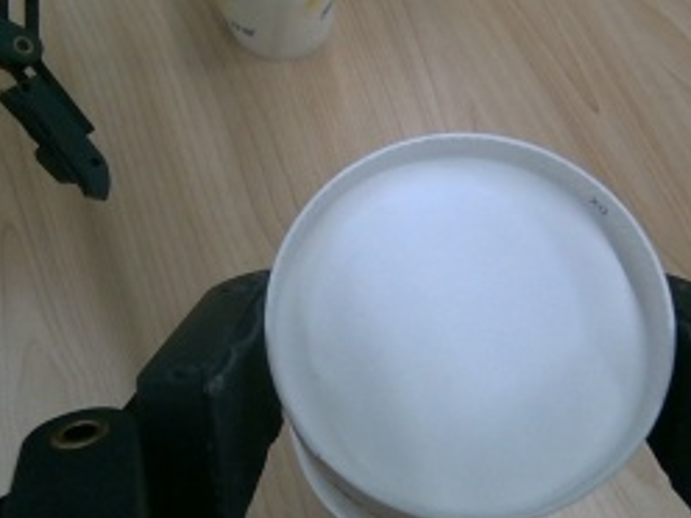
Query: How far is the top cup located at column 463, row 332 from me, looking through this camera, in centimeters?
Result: 8.4 cm
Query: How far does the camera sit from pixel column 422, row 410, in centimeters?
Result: 8.0 cm
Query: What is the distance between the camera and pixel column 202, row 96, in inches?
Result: 12.2 in
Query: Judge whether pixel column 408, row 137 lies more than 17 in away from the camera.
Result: no
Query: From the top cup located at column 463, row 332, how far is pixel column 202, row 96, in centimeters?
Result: 25.9 cm
